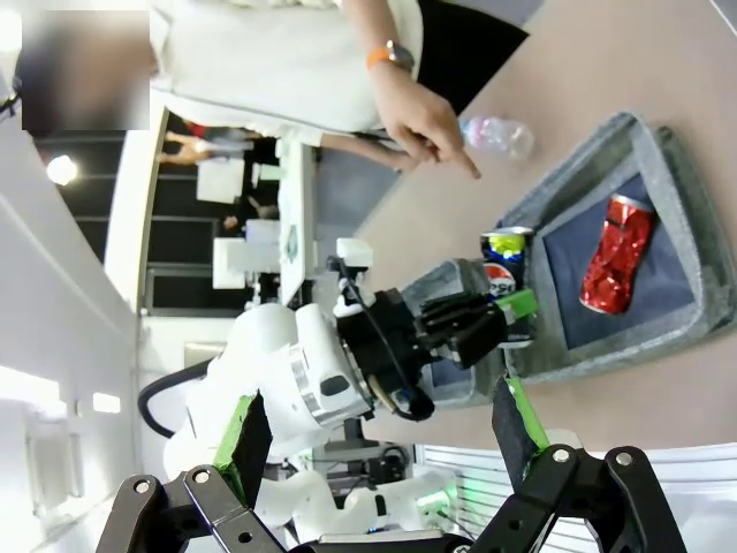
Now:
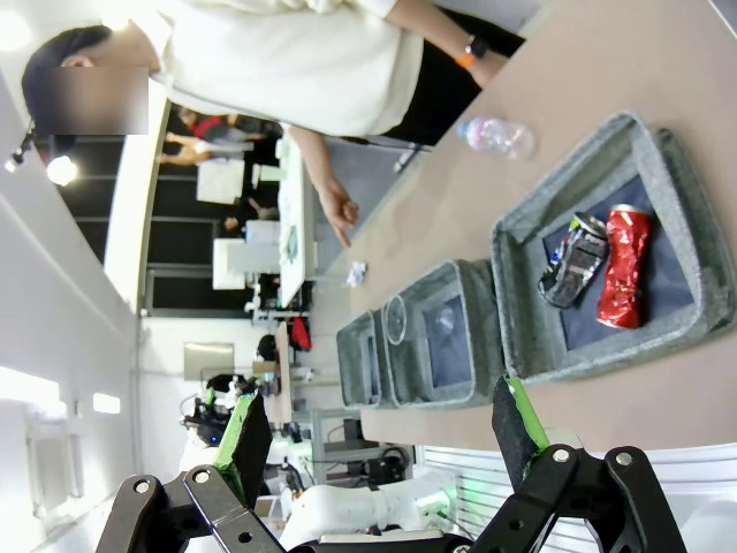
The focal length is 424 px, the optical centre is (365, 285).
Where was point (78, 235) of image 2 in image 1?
[78, 234]
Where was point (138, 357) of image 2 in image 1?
[138, 356]
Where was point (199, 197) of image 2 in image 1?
[199, 196]
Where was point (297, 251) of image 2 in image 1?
[297, 250]
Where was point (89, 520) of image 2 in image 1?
[89, 519]
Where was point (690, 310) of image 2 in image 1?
[691, 309]
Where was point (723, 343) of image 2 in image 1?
[724, 343]
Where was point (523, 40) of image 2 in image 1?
[527, 35]
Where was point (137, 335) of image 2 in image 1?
[137, 335]
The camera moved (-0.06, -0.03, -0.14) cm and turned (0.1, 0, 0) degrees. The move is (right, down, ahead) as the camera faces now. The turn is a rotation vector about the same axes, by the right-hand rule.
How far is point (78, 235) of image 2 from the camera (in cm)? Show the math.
In image 1: (78, 234)
Lens distortion: too large to triangulate
Depth by eye: about 315.8 cm
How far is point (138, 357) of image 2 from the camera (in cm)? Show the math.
In image 1: (138, 356)
Lens distortion: too large to triangulate
Depth by eye: about 568.8 cm
